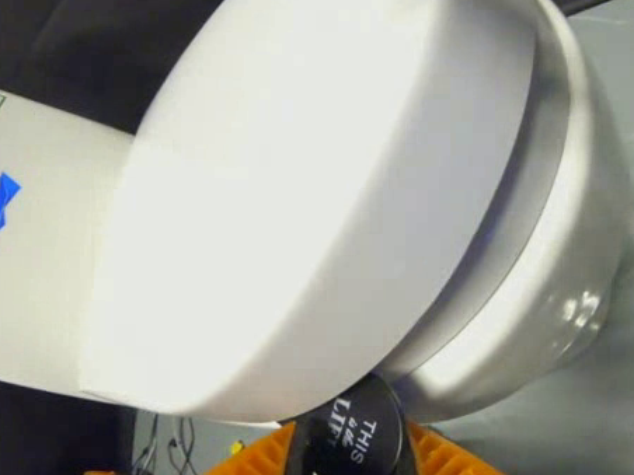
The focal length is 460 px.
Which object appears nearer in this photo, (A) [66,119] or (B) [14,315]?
(B) [14,315]

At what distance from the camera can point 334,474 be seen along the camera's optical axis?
119 millimetres

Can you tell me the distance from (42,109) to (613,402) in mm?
682

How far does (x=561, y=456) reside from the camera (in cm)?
32.7

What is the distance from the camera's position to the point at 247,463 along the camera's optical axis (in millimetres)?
113

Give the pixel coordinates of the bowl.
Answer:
[550,294]

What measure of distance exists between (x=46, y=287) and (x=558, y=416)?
50.9cm

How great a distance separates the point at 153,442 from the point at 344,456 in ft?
3.944

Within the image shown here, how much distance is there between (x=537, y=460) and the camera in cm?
34.4

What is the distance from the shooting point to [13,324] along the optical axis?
0.370 metres

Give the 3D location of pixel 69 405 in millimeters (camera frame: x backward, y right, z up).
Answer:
(-1074, -703, -533)

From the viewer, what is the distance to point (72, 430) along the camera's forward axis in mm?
1056

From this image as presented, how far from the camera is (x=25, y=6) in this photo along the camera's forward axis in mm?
536

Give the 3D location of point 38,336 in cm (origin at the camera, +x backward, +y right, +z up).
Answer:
(-38.2, -27.4, -11.0)

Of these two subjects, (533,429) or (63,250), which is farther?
(63,250)

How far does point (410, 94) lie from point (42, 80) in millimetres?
869

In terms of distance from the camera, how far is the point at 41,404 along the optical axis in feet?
3.329

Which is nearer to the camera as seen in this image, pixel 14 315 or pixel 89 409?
pixel 14 315
